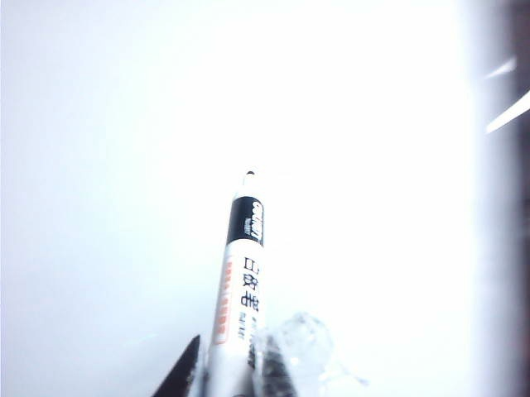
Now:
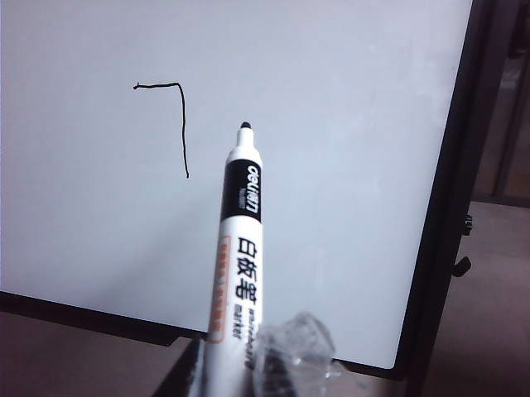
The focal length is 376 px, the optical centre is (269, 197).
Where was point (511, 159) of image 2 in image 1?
out of view
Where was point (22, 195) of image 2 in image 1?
out of view
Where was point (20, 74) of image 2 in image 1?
out of view
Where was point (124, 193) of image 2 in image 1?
out of view
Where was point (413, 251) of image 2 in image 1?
out of view
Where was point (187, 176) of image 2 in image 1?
out of view
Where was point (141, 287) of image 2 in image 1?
out of view
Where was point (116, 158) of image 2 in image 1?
out of view
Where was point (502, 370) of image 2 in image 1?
out of view
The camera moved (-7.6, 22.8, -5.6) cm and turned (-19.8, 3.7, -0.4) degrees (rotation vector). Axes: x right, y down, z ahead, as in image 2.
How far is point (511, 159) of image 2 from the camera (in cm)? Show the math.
Match in image 1: out of view, so can't triangulate
Depth by eye ≈ 292.3 cm
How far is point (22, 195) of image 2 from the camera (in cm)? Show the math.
Match in image 1: out of view, so can't triangulate
Depth by eye ≈ 54.1 cm
